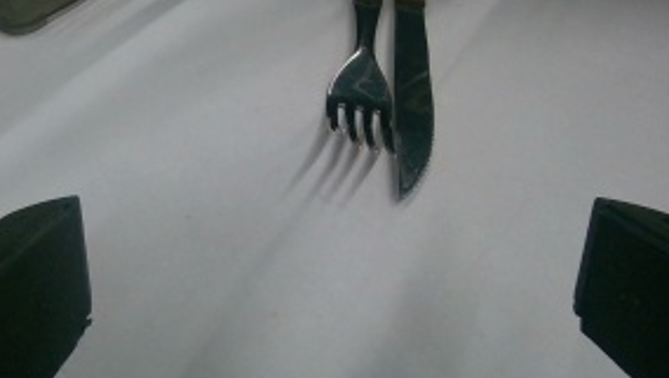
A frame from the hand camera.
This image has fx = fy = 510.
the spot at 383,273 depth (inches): 6.0
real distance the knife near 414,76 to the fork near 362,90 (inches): 0.9
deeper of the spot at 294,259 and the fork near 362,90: fork near 362,90
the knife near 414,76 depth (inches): 7.9
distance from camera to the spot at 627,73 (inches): 9.2
